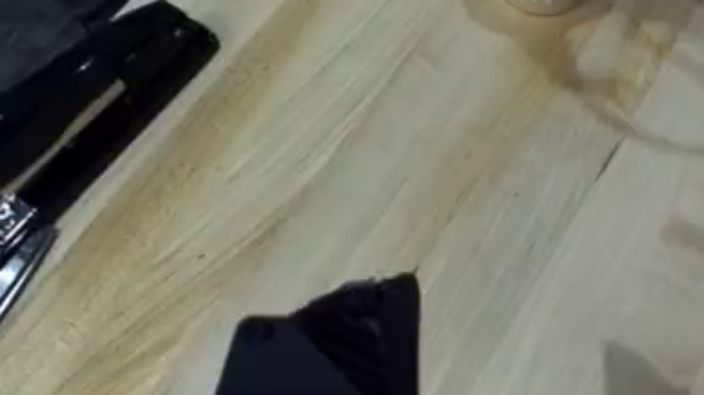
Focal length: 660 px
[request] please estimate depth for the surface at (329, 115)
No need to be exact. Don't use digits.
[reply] sixteen inches
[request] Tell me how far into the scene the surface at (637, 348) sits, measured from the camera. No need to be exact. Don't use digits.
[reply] thirteen inches
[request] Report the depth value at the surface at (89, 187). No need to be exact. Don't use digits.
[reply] sixteen inches
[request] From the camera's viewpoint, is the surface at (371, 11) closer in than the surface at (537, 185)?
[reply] no
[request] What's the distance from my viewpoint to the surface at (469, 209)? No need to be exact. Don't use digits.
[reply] fourteen inches
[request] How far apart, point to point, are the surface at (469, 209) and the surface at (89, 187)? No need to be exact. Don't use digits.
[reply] nine inches
